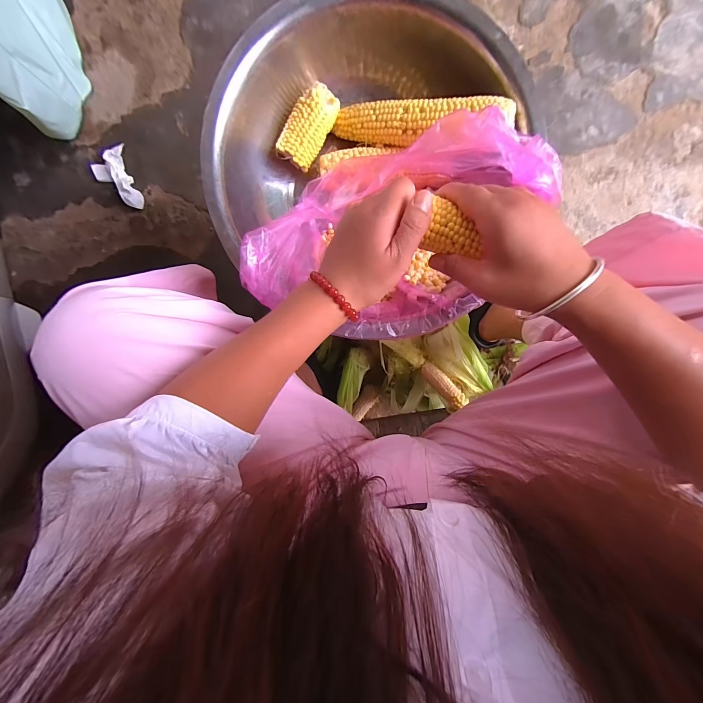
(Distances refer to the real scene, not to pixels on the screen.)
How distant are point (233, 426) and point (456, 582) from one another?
0.182 m

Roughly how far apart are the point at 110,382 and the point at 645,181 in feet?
3.270

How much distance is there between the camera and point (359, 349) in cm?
60.7

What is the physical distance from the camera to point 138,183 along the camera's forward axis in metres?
0.653

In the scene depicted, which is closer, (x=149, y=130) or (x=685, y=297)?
(x=685, y=297)

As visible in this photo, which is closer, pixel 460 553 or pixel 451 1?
pixel 460 553

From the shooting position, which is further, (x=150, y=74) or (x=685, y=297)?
(x=150, y=74)

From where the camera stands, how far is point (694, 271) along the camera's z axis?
0.303m

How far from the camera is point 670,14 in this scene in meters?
0.623

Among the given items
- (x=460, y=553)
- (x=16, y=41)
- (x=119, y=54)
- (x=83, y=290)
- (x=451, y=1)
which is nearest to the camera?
(x=460, y=553)

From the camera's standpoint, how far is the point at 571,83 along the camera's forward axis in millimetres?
643

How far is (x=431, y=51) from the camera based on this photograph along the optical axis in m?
0.331

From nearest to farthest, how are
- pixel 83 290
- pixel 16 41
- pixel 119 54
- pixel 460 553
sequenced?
pixel 460 553, pixel 83 290, pixel 16 41, pixel 119 54

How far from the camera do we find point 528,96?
30.4 centimetres

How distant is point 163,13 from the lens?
0.624 m

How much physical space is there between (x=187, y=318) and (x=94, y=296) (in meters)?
0.070

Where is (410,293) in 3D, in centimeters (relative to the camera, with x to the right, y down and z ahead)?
(6.5, -6.4, 34.6)

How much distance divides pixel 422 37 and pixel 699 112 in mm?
743

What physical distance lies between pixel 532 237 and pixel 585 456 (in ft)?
0.704

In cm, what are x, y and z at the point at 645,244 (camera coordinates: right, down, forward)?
(32.8, -12.0, 35.0)

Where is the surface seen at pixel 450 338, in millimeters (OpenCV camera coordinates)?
(171, -23, 540)

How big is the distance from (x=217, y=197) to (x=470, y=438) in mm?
389

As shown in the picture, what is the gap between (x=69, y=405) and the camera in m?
0.253
